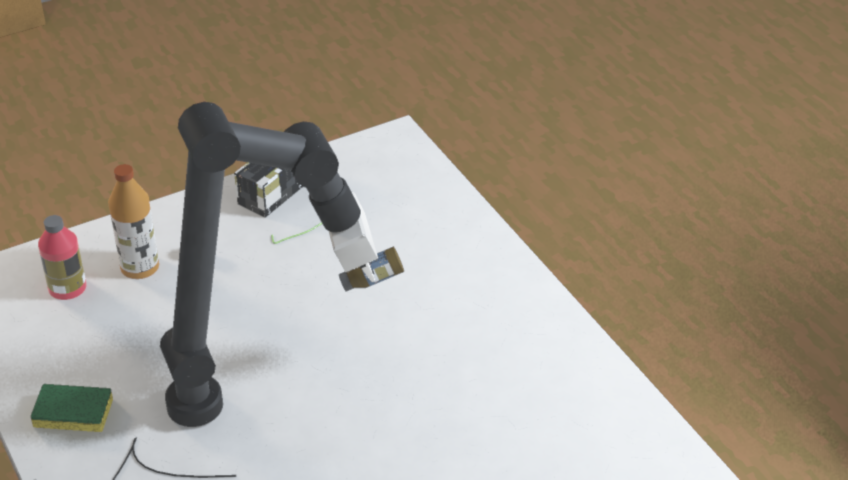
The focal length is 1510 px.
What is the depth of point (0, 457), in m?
3.377
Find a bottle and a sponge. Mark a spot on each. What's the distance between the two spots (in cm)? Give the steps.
Bottle: at (61, 260), depth ≈ 246.6 cm
Sponge: at (72, 407), depth ≈ 231.0 cm
Offset across the image ≈ 22.9 cm
Depth offset = 246.6 - 231.0 = 15.6 cm
Distance = √(offset across the image² + depth offset²) = √(22.9² + 15.6²) = 27.7 cm
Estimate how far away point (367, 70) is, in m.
4.489
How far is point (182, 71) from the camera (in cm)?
448.7
